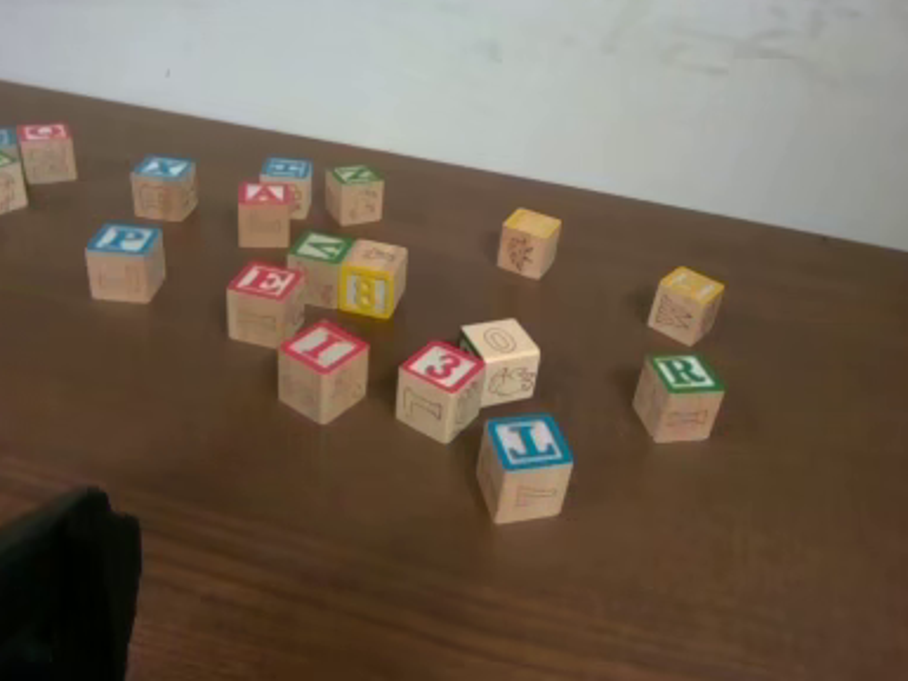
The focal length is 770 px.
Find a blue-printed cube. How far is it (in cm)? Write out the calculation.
Pixel: (128, 253)
Edges: (86, 263), (163, 263)
Size in the image = 163 - 86 = 77 px
Actual size ≈ 3.8 cm
Depth = focal length · actual size / size in the image = 770 · 3.8 / 77 = 38.0 cm
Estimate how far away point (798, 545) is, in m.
0.329
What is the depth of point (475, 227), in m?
0.548
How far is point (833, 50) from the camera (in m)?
0.551
